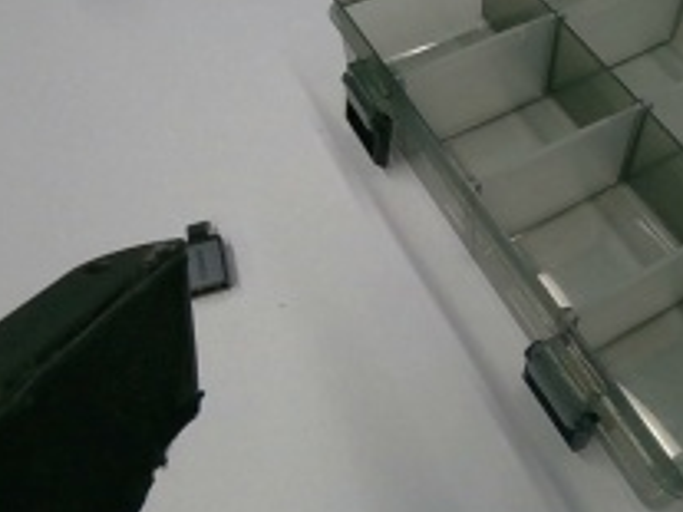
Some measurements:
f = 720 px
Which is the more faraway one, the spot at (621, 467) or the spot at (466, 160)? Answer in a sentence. Of the spot at (621, 467) and the spot at (466, 160), the more remote from the camera is the spot at (466, 160).
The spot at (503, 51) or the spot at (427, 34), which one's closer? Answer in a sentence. Between the spot at (427, 34) and the spot at (503, 51), the lens is nearest to the spot at (503, 51).
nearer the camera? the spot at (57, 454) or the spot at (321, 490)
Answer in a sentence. In the depth comparison of the spot at (57, 454) and the spot at (321, 490), the closer one is the spot at (57, 454).
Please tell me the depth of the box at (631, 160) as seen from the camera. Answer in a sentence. Looking through the camera, the box at (631, 160) is about 0.230 metres away.
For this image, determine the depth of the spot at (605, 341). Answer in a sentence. From the viewpoint of this photo, the spot at (605, 341) is 0.212 metres away.
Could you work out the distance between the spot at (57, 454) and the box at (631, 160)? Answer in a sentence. Taking depth into account, the spot at (57, 454) and the box at (631, 160) are 0.208 metres apart.
